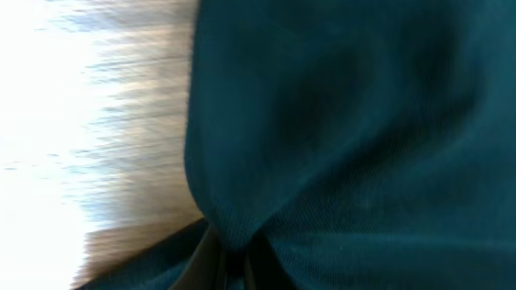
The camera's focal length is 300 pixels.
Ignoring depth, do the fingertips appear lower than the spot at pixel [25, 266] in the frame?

No.

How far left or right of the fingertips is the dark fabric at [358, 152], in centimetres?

4.6 centimetres to the right to line up with the dark fabric at [358, 152].

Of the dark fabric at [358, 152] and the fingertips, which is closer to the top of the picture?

The dark fabric at [358, 152] is closer to the top edge than the fingertips.

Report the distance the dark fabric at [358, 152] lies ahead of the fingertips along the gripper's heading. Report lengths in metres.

Something like 0.025 metres.

